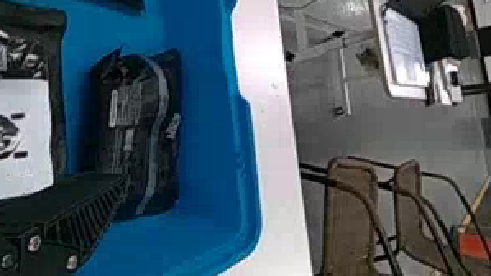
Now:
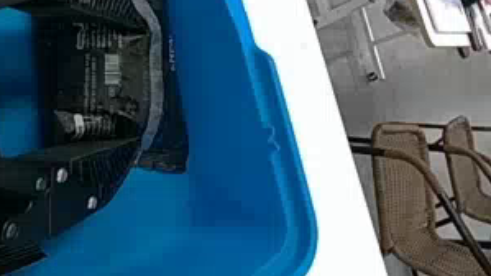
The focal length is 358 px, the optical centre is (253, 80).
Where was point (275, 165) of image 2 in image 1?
[239, 178]
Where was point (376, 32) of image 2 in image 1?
[349, 70]
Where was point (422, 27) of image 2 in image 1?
[384, 77]
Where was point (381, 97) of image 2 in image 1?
[345, 131]
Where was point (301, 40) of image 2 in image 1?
[274, 83]
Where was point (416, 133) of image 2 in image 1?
[368, 171]
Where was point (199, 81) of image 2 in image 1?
[194, 110]
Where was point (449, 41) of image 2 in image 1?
[406, 93]
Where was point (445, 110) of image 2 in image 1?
[403, 153]
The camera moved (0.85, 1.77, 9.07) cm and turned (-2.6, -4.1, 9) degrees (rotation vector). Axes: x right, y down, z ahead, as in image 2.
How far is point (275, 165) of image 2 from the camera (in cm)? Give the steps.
In image 1: (239, 178)
Lens distortion: small
With the camera's turn undone = (239, 178) rotated by (2.6, 4.1, -9) degrees = (279, 160)
Shift in y = 160 − 165 = -5 px, too small to triangulate
Depth by eye ≈ 19.7 cm
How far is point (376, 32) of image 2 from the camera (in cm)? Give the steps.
In image 1: (349, 70)
Lens distortion: small
With the camera's turn undone = (349, 70) rotated by (2.6, 4.1, -9) degrees = (373, 36)
Shift in y = 36 − 32 = 4 px, too small to triangulate
Depth by eye ≈ 239.4 cm
